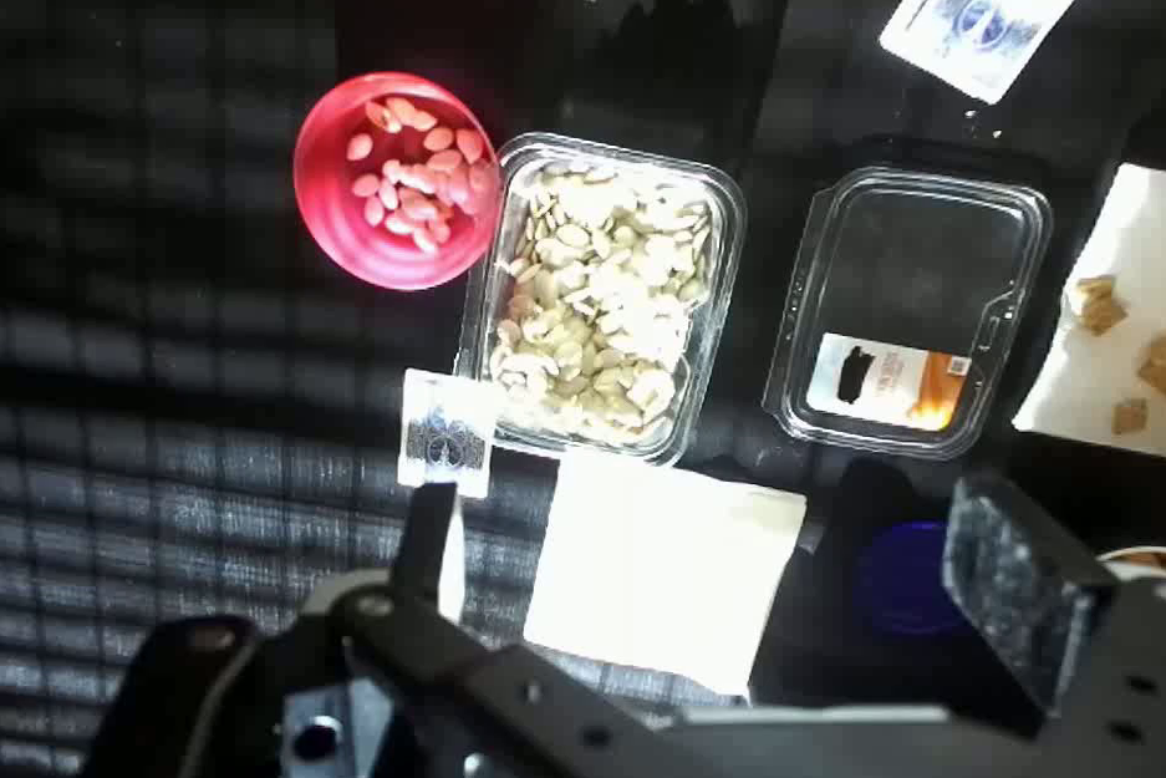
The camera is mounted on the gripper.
Operator: Distance of the dark table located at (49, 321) from the lens (cm)? Format: JSON
Robot: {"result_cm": 64.3}
Operator: Out of the folded white napkin and the pink bowl, which one is the farther away? Format: JSON
Robot: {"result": "folded white napkin"}
Operator: How wide must the gripper open to fit around the folded white napkin (cm)? Format: JSON
Robot: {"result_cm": 16.8}
